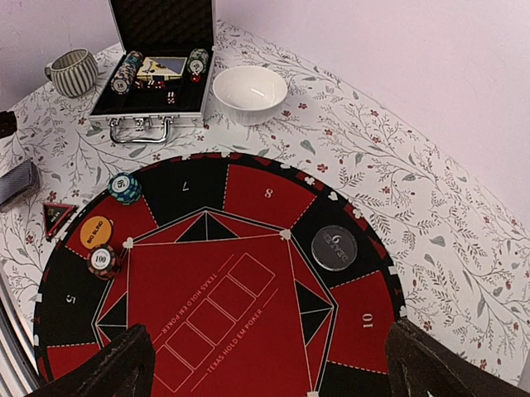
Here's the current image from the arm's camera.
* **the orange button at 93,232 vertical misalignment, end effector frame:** Down: 9.4 centimeters
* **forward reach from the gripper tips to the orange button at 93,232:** 21.3 centimeters
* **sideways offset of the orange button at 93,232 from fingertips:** Left: 22.9 centimeters
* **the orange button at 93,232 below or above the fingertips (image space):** Above
